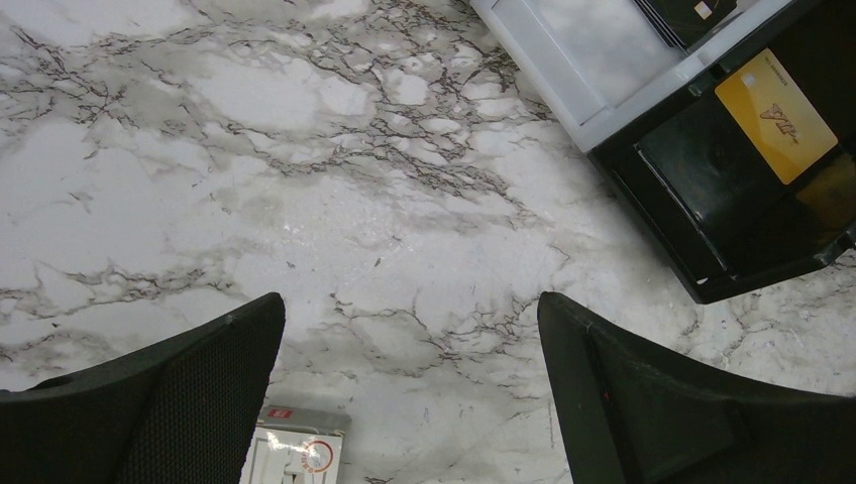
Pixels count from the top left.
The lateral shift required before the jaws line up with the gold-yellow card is 24.8 cm right.
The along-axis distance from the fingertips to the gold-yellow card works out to 19.1 cm.
